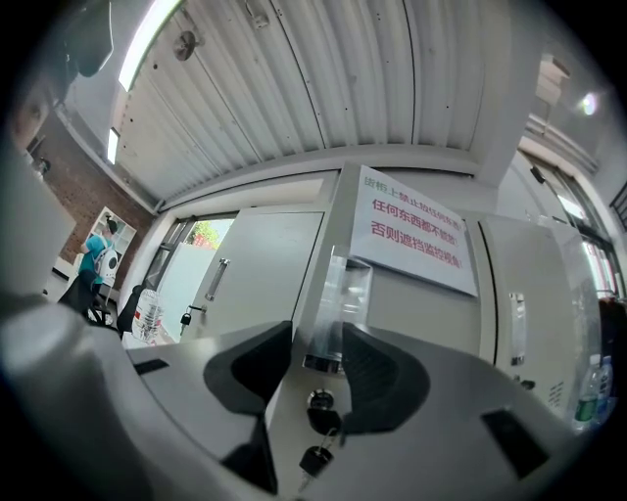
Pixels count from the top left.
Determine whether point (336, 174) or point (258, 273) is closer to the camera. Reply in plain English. Point (258, 273), I think.
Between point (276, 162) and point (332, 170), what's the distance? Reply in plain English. About 574 mm apart.
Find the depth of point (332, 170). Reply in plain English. 1153 mm or so.
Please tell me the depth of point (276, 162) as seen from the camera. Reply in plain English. Around 1301 mm.
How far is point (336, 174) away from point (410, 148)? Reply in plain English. Estimated: 631 mm.
